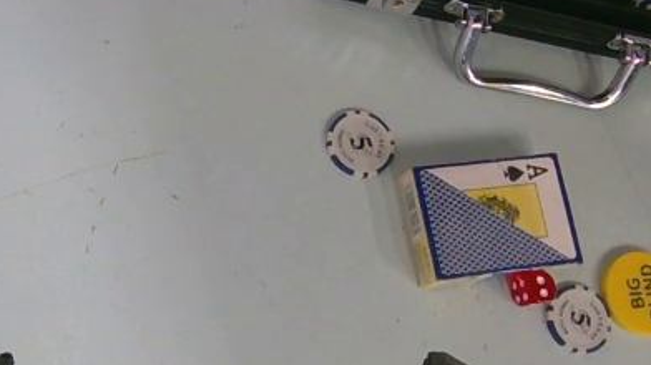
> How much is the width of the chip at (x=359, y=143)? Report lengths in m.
0.041 metres.
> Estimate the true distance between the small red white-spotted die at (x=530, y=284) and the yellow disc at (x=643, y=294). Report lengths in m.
0.074 metres.
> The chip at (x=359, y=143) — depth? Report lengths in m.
0.408 metres.
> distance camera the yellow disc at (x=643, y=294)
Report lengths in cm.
41.7 centimetres.
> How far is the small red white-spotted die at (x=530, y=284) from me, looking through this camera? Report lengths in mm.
405 millimetres.
